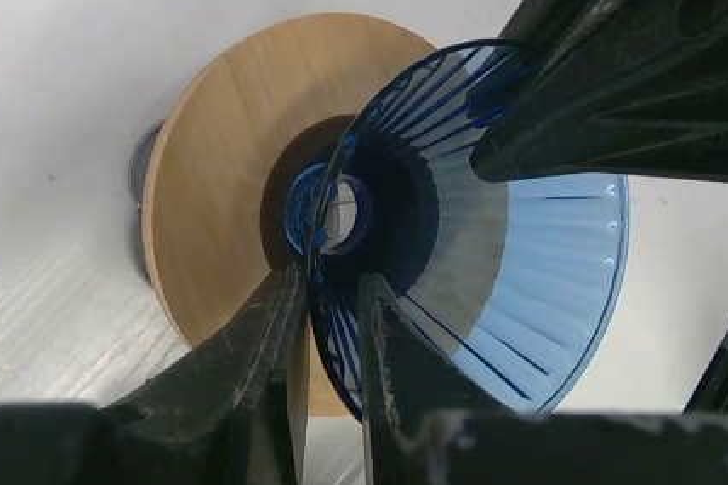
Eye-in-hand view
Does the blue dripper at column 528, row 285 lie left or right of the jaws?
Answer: From what I can see, right.
